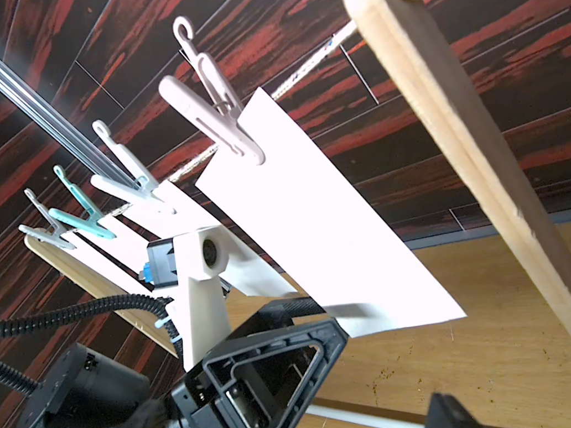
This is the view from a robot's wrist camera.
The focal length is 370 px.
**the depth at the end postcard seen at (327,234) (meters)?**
about 0.215 meters

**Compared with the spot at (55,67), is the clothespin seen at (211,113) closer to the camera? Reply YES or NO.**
YES

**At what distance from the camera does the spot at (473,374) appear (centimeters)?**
about 47.3 centimeters

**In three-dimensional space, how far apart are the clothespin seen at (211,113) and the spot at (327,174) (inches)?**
about 2.5 inches

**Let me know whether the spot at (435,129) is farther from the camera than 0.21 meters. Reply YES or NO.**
NO

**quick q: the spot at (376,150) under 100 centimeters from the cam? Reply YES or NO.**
YES

